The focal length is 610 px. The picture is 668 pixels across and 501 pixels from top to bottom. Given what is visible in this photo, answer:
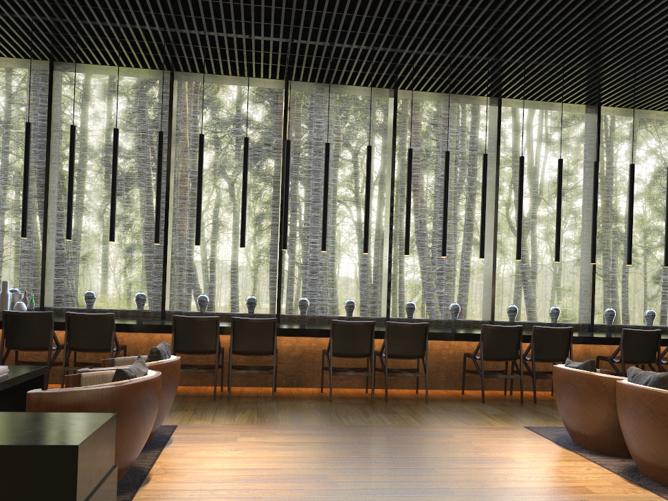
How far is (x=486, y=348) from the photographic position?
6442 millimetres

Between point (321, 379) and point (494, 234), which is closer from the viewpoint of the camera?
point (321, 379)

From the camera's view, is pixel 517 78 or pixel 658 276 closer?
pixel 517 78

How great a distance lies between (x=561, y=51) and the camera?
708 centimetres

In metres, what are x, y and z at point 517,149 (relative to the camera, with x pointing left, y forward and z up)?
(-2.61, 8.75, 1.43)

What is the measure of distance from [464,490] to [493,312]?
17.6ft

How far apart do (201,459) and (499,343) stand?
147 inches

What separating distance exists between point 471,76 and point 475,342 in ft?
11.2

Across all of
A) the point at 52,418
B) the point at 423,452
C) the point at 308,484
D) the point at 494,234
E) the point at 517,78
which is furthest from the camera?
the point at 494,234

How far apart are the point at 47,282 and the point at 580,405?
21.5ft

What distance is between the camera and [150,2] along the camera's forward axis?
634cm

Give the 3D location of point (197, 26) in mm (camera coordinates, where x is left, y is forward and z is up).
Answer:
(1496, 6873, 2451)

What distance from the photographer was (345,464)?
382cm

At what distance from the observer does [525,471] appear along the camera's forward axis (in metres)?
3.79

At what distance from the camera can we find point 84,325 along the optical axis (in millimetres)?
5918

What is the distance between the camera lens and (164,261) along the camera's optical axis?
26.2 feet

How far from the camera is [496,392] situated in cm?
703

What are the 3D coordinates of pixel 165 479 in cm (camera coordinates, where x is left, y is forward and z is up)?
(96, 339, -130)

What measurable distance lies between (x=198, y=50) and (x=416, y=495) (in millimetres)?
6579

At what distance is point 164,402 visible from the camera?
13.3ft

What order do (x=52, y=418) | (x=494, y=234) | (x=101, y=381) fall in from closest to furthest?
(x=52, y=418) → (x=101, y=381) → (x=494, y=234)

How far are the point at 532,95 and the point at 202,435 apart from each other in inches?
258

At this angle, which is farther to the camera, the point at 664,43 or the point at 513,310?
the point at 513,310
